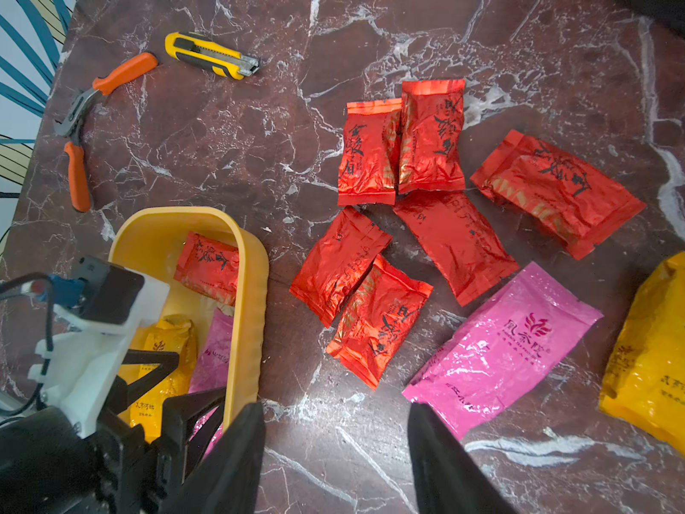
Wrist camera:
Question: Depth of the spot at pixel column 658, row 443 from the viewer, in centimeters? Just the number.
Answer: 21.0

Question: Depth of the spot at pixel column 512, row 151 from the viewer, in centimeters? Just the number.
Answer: 25.0

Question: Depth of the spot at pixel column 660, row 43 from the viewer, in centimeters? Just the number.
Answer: 23.5

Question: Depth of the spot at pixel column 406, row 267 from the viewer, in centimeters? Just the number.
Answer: 27.4

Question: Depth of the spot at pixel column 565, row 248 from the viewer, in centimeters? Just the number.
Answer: 21.7

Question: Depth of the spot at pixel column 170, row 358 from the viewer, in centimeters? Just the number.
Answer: 27.6

